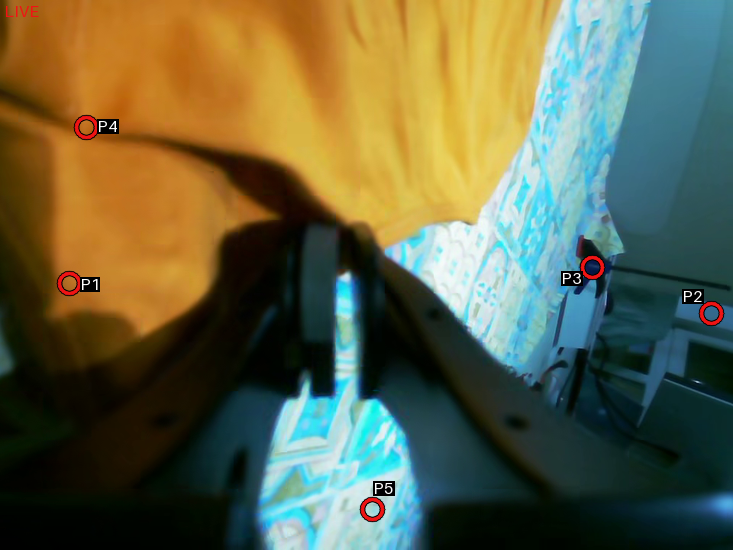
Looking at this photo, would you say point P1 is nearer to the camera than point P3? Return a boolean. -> True
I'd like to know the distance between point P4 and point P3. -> Approximately 756 millimetres.
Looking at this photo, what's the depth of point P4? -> Approximately 75 millimetres.
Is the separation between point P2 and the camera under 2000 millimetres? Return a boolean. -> False
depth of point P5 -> Approximately 257 millimetres.
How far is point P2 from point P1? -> Approximately 3697 millimetres.
